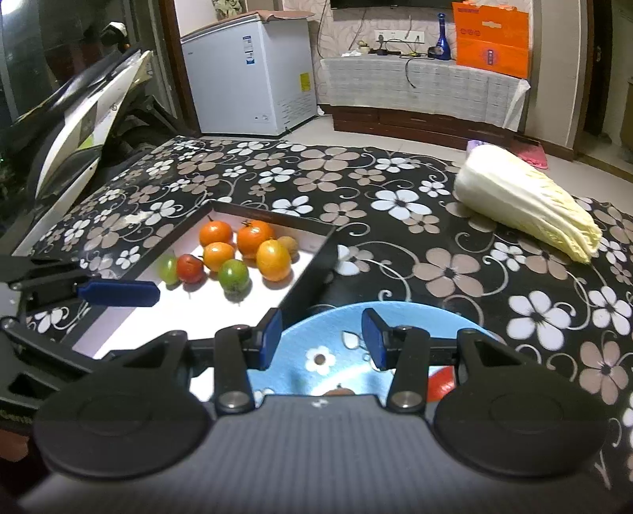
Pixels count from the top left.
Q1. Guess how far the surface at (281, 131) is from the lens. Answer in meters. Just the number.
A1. 1.885

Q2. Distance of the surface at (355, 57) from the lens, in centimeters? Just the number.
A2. 147.7

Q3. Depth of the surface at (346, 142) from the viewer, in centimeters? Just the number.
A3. 173.2

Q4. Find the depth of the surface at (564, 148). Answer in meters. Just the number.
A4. 1.411

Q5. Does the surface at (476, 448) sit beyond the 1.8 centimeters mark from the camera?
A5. Yes

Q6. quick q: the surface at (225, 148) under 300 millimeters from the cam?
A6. No

